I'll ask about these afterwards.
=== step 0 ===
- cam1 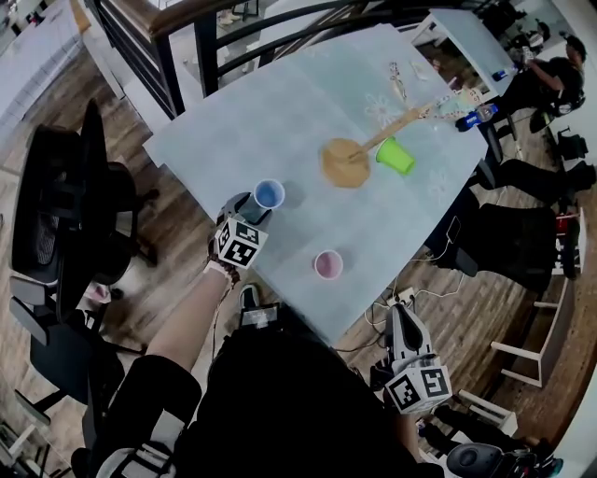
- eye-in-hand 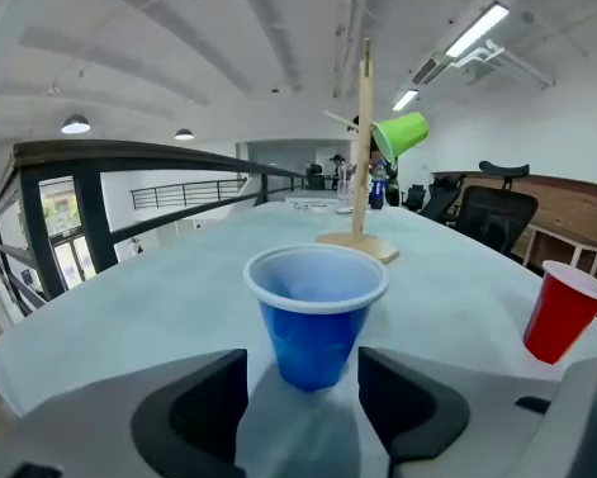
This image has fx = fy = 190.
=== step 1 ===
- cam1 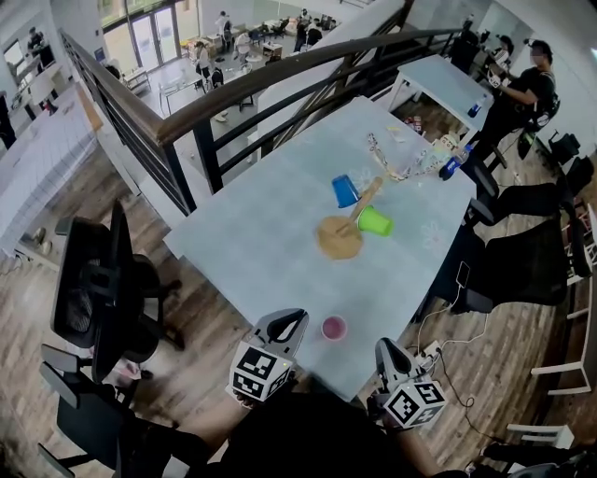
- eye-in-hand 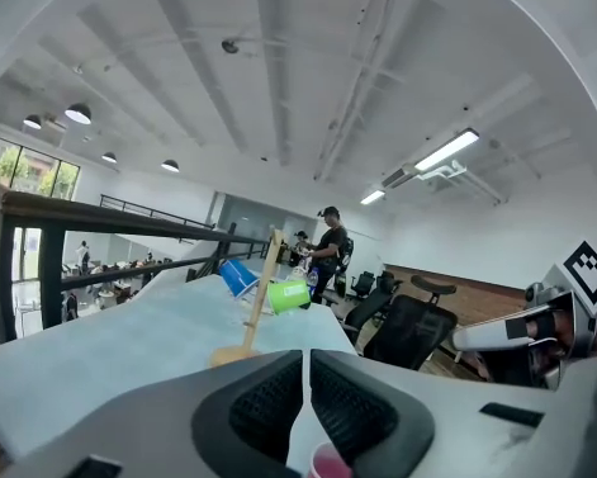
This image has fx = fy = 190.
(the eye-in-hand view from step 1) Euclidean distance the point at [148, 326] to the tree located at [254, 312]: 31.9 cm
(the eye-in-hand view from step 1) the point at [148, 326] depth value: 42.1 cm
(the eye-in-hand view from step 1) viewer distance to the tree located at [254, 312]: 41.1 cm
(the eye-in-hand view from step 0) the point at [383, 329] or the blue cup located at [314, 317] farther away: the point at [383, 329]
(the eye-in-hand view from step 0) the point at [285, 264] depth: 11.4 cm
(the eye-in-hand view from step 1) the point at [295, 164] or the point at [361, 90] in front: the point at [361, 90]
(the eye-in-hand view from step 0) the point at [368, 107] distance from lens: 28.9 cm
